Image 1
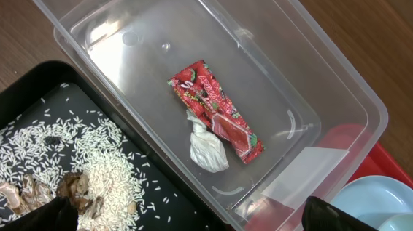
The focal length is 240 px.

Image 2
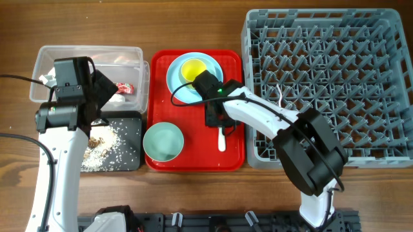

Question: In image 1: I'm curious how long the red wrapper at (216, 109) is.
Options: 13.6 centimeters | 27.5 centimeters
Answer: 13.6 centimeters

